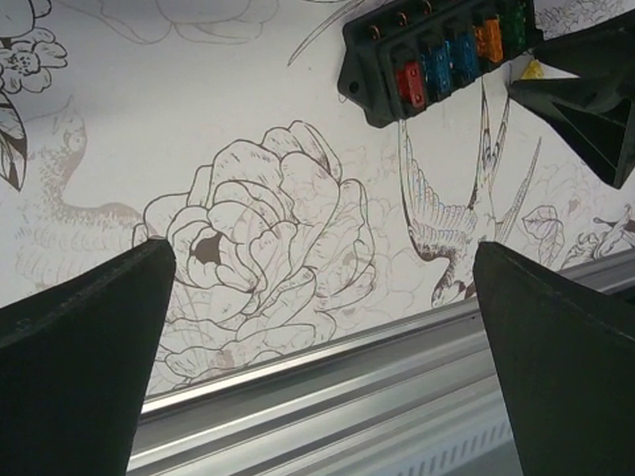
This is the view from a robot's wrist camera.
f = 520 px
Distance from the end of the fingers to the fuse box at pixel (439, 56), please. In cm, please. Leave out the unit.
11.6
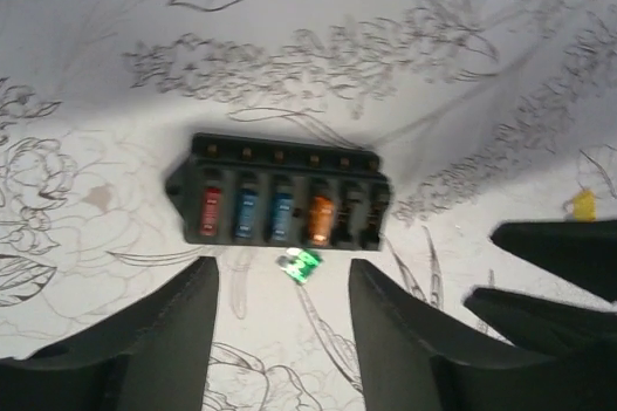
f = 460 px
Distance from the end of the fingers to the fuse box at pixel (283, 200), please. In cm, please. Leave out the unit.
6.5
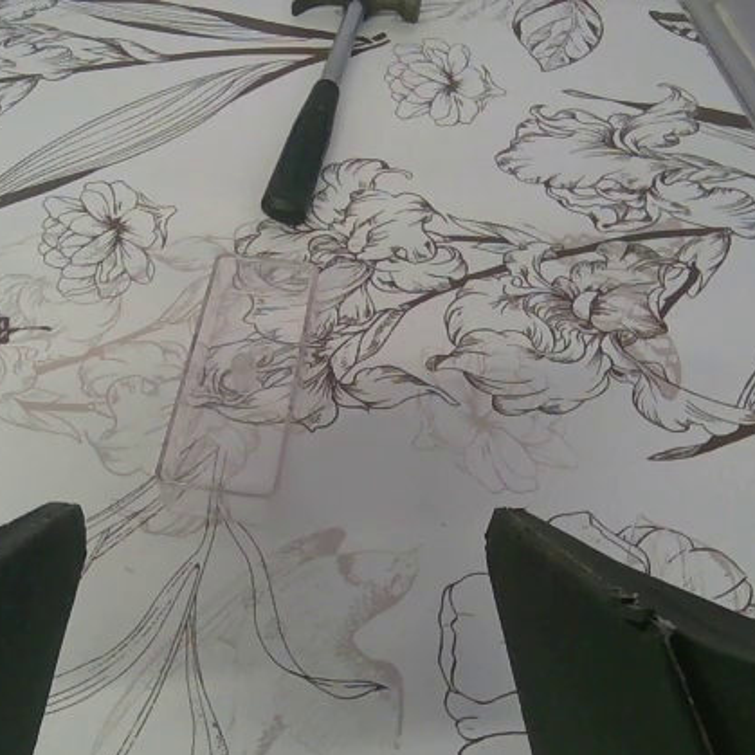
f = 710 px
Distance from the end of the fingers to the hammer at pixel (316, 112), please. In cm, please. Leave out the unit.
22.5
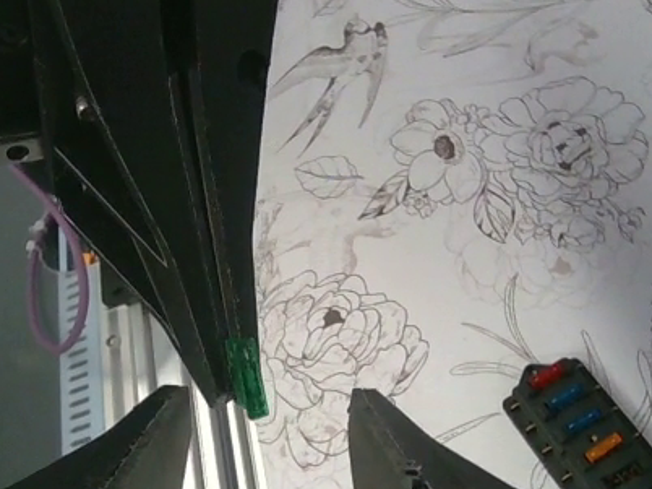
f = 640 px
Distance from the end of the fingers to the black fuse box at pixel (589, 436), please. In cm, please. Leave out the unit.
26.0
